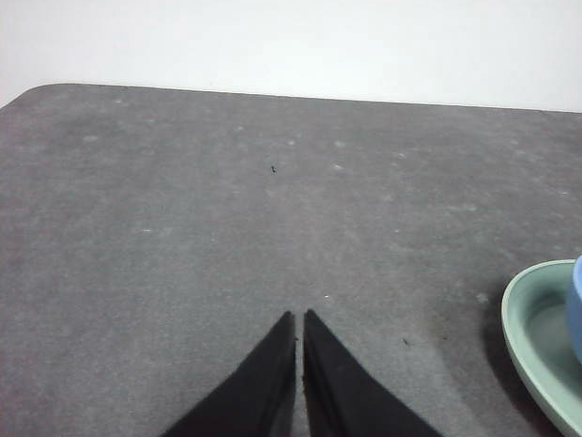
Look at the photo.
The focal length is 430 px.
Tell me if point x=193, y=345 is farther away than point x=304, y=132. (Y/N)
N
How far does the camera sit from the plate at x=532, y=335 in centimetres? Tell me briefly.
Close to 29.0 cm.
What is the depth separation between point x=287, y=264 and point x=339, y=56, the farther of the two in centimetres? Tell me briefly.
Something like 36.3 cm.
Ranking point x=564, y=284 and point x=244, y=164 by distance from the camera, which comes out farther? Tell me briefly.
Point x=244, y=164, I'd say.
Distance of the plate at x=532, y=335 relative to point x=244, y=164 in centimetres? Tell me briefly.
The distance is about 32.6 cm.
